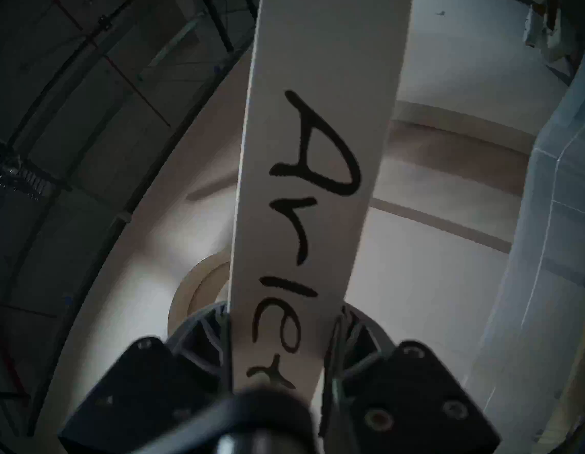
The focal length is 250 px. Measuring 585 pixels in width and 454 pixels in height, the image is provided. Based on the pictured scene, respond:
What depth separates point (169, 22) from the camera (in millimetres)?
3100

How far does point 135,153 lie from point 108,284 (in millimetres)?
2560

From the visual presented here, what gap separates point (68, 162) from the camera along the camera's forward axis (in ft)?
8.897

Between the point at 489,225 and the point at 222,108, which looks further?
the point at 222,108

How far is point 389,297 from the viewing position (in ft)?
3.843

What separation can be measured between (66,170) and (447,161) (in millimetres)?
4082

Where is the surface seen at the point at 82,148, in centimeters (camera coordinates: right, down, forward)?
(-274.8, -103.5, 280.8)

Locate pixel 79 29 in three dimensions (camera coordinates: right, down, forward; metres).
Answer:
(-2.439, -2.308, 2.092)

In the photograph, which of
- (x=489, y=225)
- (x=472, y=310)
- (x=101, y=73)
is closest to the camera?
(x=472, y=310)

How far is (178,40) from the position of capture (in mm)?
3323

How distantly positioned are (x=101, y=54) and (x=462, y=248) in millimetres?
4088

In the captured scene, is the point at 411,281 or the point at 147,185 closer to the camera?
the point at 411,281

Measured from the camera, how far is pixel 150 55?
3122 millimetres

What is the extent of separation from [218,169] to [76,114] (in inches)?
99.59

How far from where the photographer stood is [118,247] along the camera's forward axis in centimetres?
178.0

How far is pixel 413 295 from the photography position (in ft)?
3.763

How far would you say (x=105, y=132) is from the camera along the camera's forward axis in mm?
3007

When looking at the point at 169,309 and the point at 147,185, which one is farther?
the point at 147,185

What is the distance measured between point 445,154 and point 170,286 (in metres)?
1.956

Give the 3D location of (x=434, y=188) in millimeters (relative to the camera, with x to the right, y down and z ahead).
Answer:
(869, -237, 1490)

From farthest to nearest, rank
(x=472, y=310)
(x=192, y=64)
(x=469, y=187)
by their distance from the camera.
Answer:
1. (x=192, y=64)
2. (x=469, y=187)
3. (x=472, y=310)

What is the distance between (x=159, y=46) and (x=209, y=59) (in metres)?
0.783

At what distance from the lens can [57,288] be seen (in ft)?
9.320
